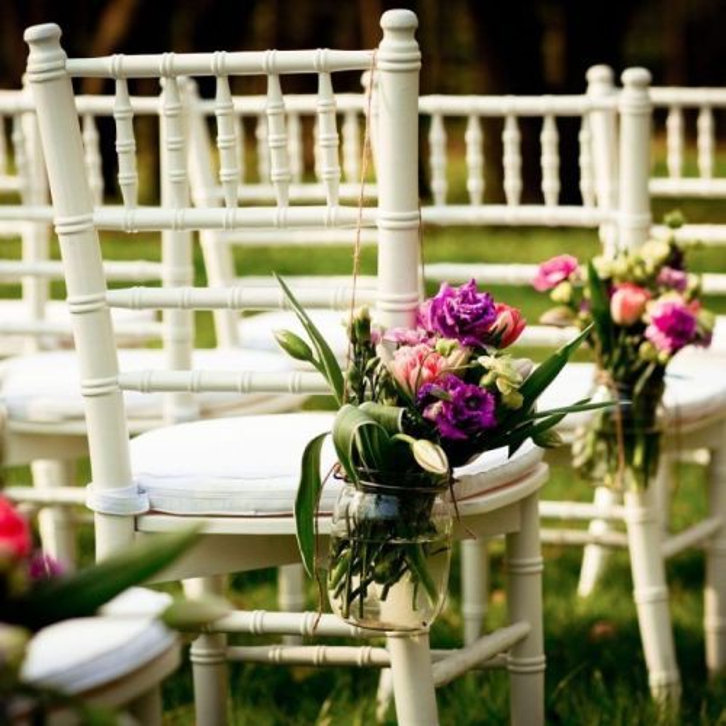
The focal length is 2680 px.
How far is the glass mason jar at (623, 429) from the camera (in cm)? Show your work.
Edge pixels: (619, 385), (619, 489)
Actual span ≈ 19.1 cm
Span in the image = 489 - 385 = 104 px
Distance from the camera = focal length * actual span / span in the image = 2680 * 19.1 / 104 = 492.2 cm
